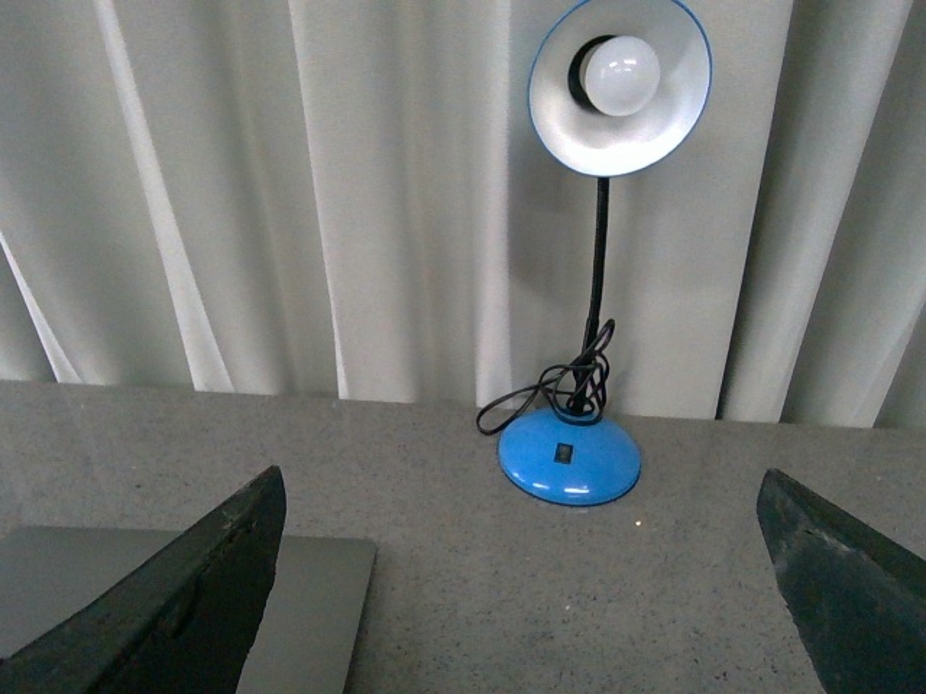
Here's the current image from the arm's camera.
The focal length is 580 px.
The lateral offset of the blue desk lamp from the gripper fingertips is 4 in to the right.
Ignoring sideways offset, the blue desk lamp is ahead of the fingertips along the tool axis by 13 in.
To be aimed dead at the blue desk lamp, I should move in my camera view up.
